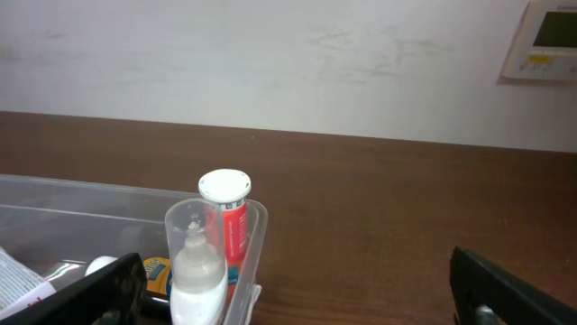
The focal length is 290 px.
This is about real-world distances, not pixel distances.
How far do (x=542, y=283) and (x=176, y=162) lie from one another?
510 millimetres

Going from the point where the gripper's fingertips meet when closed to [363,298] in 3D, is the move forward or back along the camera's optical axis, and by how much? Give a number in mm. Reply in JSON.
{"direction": "forward", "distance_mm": 184}

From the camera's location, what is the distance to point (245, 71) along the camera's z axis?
58.6 cm

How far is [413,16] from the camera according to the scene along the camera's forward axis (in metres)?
0.507

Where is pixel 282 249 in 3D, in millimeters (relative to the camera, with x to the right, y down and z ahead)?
(-4, 99, 330)

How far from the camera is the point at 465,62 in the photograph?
53.1 cm

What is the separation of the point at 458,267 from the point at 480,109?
1.970ft

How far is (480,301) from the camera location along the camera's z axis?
0.245 feet

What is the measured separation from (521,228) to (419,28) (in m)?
0.358

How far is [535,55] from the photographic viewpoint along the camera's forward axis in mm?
505

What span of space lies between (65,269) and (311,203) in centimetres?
28.8

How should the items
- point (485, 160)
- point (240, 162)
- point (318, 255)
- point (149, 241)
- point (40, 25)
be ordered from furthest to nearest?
point (40, 25) → point (485, 160) → point (240, 162) → point (318, 255) → point (149, 241)

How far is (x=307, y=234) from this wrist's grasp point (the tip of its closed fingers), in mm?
266

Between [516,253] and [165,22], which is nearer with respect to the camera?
[516,253]

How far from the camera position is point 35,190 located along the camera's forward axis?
0.263 m

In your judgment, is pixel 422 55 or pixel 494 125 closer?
pixel 422 55

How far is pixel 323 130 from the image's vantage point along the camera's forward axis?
625 mm

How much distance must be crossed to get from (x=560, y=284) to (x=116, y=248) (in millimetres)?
453

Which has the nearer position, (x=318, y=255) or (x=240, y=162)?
(x=318, y=255)

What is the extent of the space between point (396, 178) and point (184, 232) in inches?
15.75

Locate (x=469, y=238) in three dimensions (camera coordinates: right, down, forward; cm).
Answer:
(22.6, 9.5, 35.7)

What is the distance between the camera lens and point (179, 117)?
25.36 inches

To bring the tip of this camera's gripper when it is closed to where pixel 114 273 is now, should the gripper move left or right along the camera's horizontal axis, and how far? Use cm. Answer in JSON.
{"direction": "left", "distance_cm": 4.6}

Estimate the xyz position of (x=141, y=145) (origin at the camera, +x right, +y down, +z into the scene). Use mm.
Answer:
(-273, -30, 549)

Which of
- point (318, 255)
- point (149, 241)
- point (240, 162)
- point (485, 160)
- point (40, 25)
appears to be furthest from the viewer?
point (40, 25)

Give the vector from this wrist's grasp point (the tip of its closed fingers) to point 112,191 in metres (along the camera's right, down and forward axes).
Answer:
(-0.151, -0.008, 0.159)

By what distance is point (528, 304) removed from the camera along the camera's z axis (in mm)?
61
